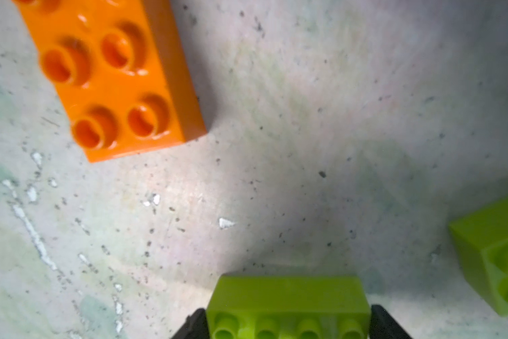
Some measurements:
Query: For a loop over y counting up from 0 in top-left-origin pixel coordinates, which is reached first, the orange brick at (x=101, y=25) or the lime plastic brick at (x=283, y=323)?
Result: The orange brick
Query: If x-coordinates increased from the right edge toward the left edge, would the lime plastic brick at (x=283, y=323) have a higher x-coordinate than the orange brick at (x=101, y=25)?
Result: No
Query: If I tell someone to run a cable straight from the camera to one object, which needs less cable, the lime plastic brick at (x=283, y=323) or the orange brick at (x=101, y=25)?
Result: The orange brick
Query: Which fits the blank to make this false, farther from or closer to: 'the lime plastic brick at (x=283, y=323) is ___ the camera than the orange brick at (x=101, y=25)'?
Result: Closer to
